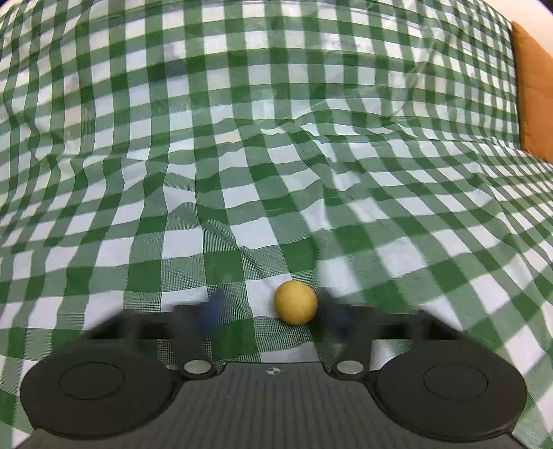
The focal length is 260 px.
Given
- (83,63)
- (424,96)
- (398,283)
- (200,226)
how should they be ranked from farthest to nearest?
(424,96)
(83,63)
(200,226)
(398,283)

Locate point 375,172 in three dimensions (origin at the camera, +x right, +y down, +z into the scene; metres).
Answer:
(0.116, -0.068, 0.277)

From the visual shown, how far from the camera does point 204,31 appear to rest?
28.7 cm

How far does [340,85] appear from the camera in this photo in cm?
35.2

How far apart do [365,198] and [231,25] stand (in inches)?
12.48

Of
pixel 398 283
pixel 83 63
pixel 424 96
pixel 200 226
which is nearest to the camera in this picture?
pixel 398 283

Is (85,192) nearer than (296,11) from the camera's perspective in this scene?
Yes

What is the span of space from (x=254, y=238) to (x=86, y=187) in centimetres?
23.9

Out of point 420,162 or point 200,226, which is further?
point 420,162

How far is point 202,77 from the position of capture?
31.9cm

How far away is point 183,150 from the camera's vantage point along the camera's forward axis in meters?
0.29

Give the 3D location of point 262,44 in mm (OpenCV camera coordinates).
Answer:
(-19, -276, 310)

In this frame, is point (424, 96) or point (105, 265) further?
point (424, 96)

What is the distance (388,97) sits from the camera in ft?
1.20

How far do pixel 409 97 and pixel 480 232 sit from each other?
29.6 centimetres

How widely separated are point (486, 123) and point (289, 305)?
0.63 m

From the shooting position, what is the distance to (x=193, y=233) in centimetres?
19.8

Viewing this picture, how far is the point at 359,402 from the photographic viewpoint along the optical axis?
0.04 meters

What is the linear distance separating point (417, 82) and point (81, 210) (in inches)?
21.69

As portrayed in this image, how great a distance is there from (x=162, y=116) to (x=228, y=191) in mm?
195

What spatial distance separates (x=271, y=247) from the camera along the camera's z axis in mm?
188

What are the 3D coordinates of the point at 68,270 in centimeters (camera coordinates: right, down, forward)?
(-17.3, 3.2, 16.4)

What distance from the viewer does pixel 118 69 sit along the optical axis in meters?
0.28
